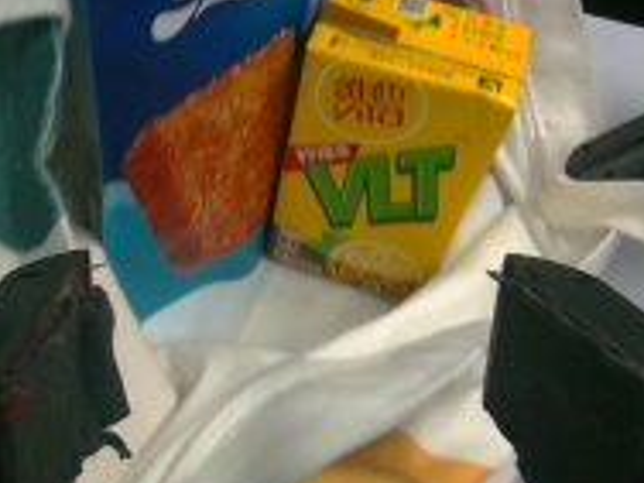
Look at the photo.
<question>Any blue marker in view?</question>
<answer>Nope</answer>
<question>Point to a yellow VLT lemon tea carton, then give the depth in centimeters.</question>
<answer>column 399, row 131, 23.7 centimetres</answer>
